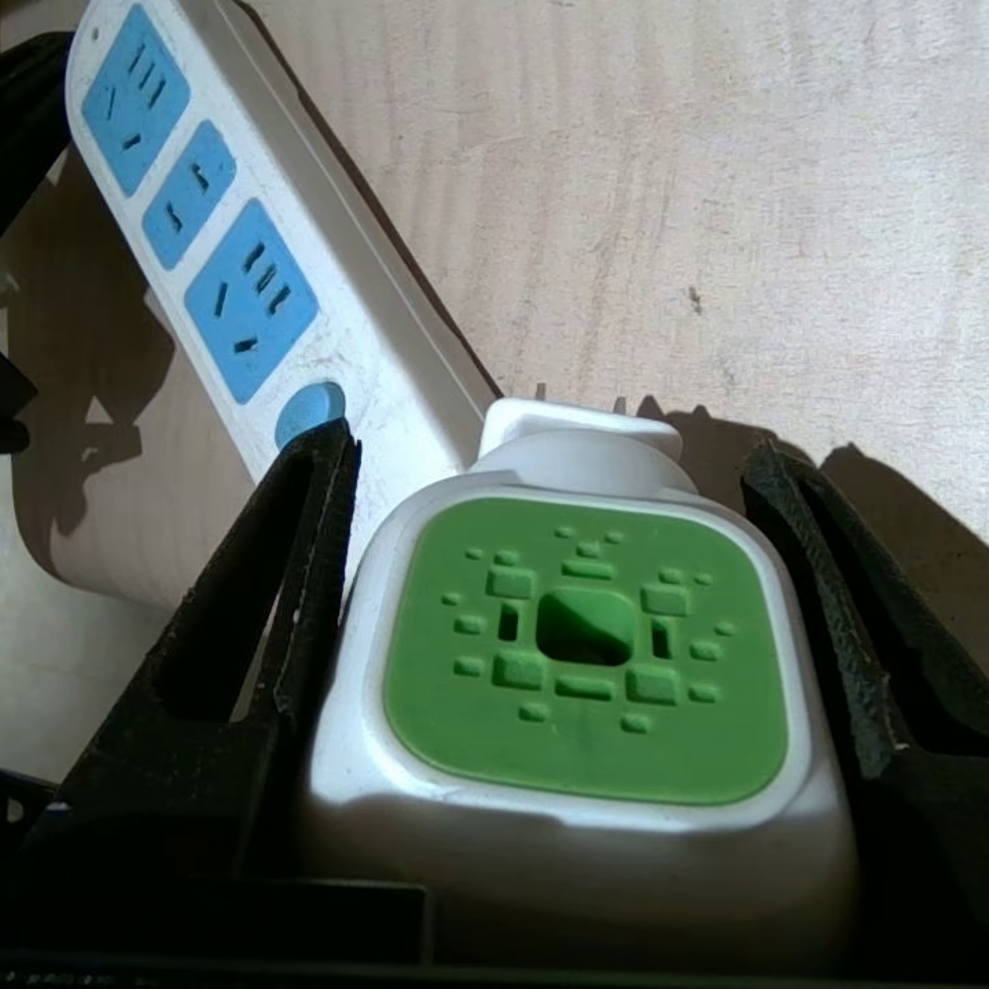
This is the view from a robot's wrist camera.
- How wide is the green cap at (581, 651), for grasping purposes?
A) 35 mm
B) 23 mm
- A
- Depth estimate for the green cap at (581, 651), please.
A) 45 mm
B) 84 mm
C) 13 mm
D) 24 mm
- B
